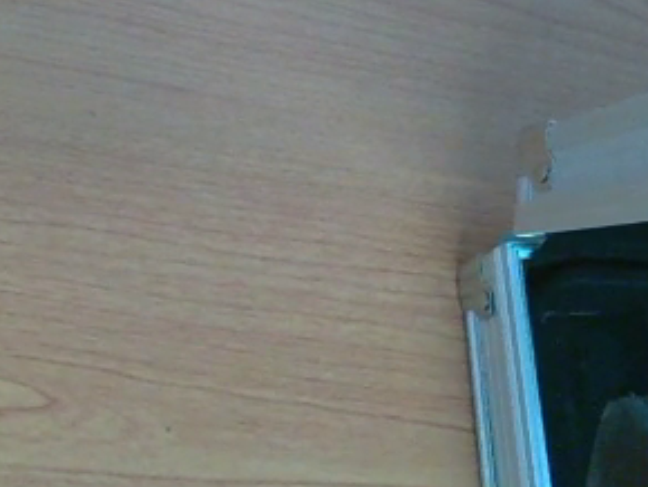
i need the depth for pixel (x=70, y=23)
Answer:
274 mm
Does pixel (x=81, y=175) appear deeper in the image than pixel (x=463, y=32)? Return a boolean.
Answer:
false
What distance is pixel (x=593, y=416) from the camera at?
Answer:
283 mm
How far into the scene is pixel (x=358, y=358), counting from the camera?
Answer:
281 mm
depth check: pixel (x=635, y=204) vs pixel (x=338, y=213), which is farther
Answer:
pixel (x=338, y=213)
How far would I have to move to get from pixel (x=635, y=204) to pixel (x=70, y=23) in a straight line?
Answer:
176 mm
